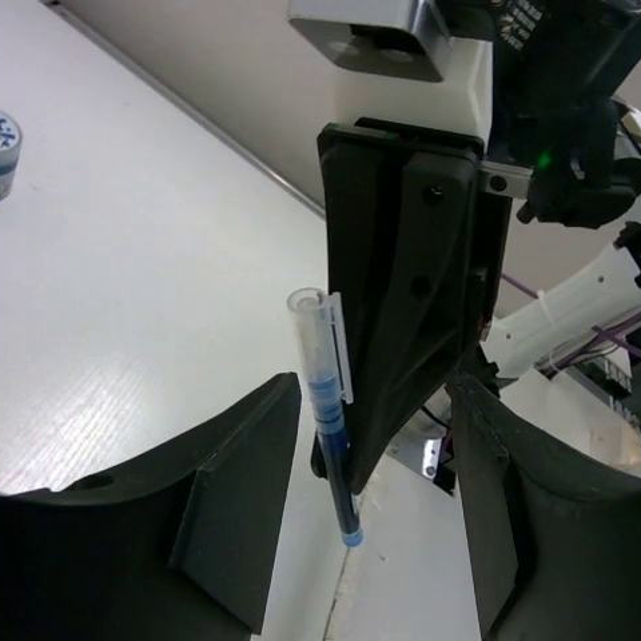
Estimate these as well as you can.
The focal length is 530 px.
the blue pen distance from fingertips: 2.6 cm.
